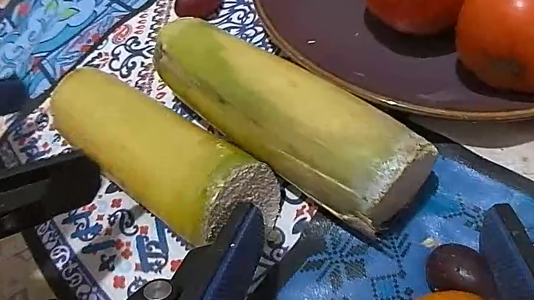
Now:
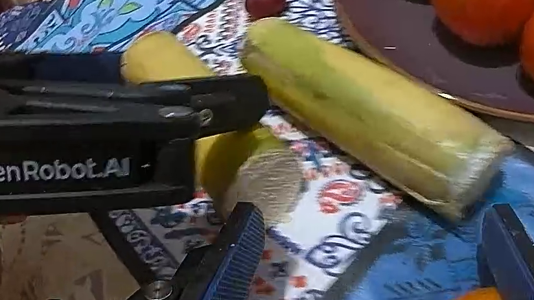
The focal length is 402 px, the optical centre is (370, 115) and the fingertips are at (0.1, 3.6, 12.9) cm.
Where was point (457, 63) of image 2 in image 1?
[389, 55]
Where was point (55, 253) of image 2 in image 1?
out of view
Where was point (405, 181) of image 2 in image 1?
[314, 192]
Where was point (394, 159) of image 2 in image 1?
[297, 168]
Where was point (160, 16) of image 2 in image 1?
[96, 19]
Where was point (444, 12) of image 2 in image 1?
out of view
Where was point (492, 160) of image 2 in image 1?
[405, 170]
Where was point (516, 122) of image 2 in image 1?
[449, 120]
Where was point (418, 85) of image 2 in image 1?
[333, 83]
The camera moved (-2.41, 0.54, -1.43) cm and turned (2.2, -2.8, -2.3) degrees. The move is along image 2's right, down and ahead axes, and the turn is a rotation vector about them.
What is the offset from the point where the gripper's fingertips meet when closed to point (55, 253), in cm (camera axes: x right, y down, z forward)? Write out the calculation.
Match in image 1: out of view, so can't triangulate
Depth: about 11.7 cm
Right of the camera: about -12.7 cm
Down from the camera: about 5.6 cm
Offset = (right, down, depth) - fingertips = (-12.7, 5.6, 11.7) - (0.1, 3.6, 12.9) = (-12.8, 2.0, -1.2) cm
Between the fingers? no
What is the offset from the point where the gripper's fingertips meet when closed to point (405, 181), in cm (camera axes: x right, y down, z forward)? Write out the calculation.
Match in image 1: (314, 192)
Lens distortion: small
With the camera's turn undone = (314, 192) rotated by (-2.2, 2.8, 2.3) degrees = (330, 206)
Parallax in x = 330 - 405 = -75 px
Pixels from centre = 330 - 370 = -40 px
Depth = (focal length * move right - pixels from centre * move ahead) / parallax = (402 * (-2.41) - (-40) * (-1.43)) / (-75) = (-968.82 - 57.2) / (-75) = -1026.02 / (-75) = 13.7 cm
Right of the camera = (x - centre x) * depth / focal length = (405 - 370) * 13.7 / 402 = 1.2 cm
Down from the camera = (y - centre y) * depth / focal length = (181 - 115) * 13.7 / 402 = 2.2 cm
Offset = (right, down, depth) - fingertips = (1.2, 2.2, 13.7) - (0.1, 3.6, 12.9) = (1.1, -1.4, 0.8) cm
Between the fingers? maybe
